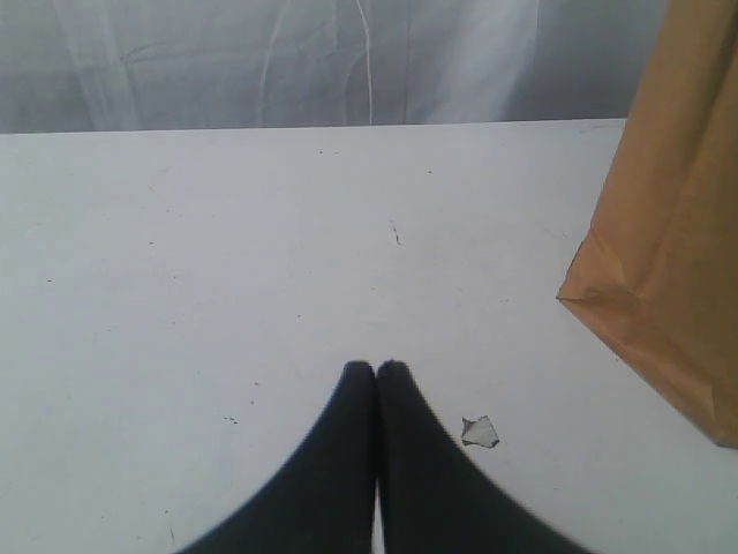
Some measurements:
From where this photo was taken, how far away is the small white scrap @ (481, 433)?
31.6cm
From where this photo was taken, how far away is the point at (294, 279)?
43.8cm
From where this photo was taken, how far away is the point at (411, 134)?
70.5cm
From where this photo was taken, how far away is the point at (253, 456)?
30.0cm
